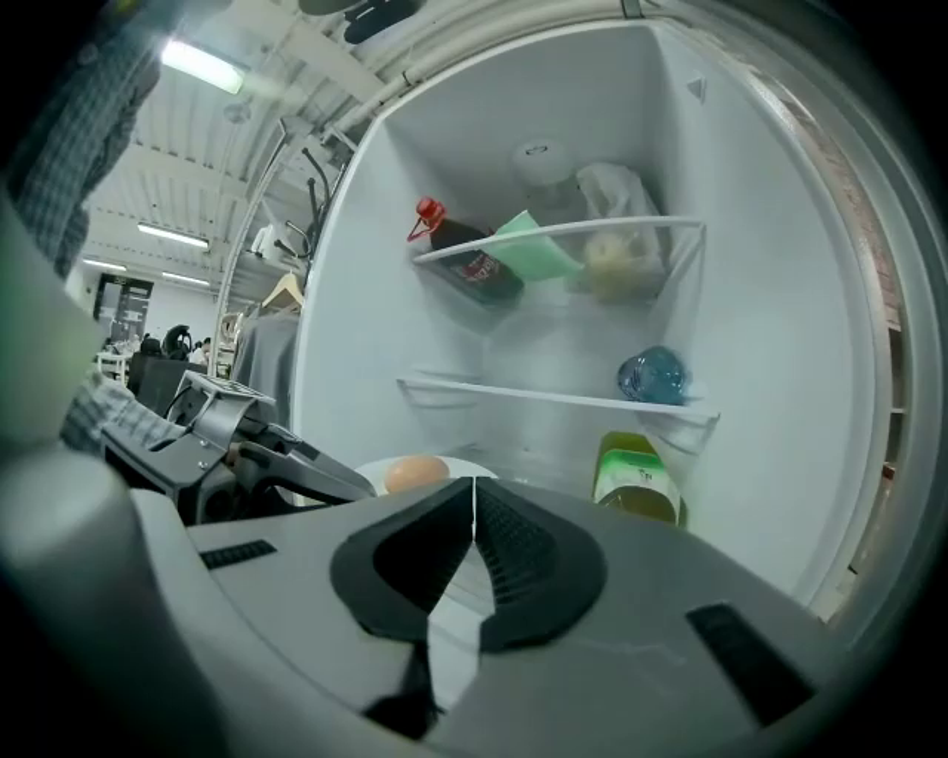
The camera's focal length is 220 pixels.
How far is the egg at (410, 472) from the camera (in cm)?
19.5
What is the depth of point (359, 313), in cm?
27.9
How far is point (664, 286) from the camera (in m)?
0.293
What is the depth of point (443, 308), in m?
0.428
